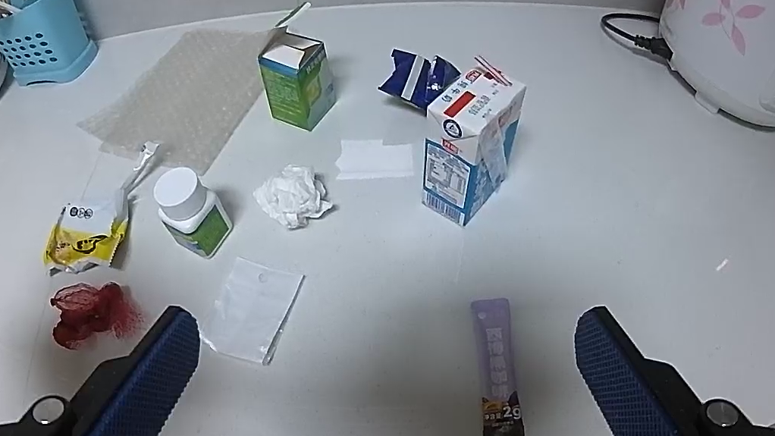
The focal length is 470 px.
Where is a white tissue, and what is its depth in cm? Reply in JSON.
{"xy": [293, 194], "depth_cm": 35.5}
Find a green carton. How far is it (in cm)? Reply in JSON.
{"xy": [297, 78], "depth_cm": 38.8}
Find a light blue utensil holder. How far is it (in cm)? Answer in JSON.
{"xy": [45, 44], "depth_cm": 48.6}
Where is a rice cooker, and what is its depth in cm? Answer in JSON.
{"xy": [765, 3], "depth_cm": 31.4}
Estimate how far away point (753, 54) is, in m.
0.355
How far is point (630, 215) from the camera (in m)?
0.368
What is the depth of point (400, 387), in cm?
29.2
